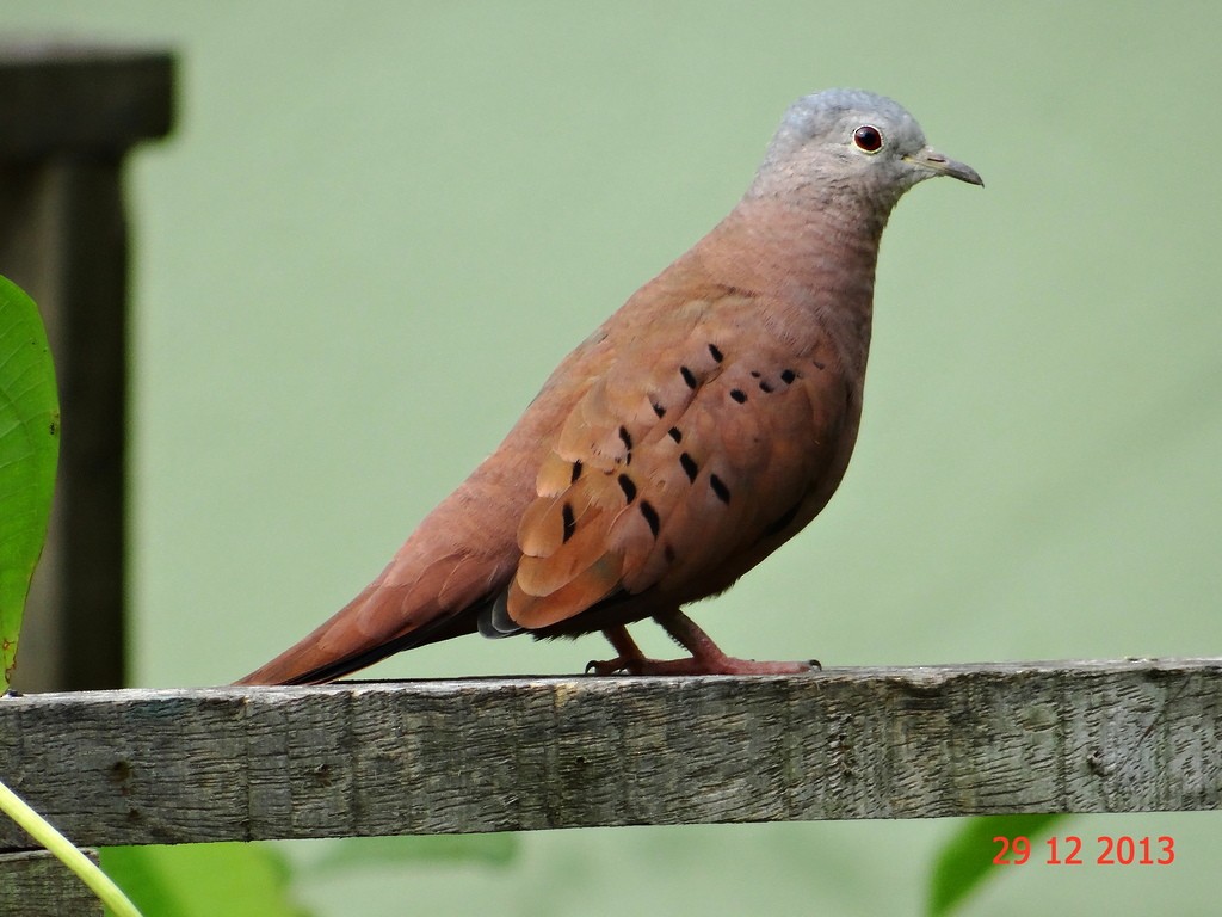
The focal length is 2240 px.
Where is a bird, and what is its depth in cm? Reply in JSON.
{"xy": [665, 425], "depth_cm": 42.1}
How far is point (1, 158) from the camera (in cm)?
62.4
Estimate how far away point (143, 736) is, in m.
0.359
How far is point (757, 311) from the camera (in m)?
0.436
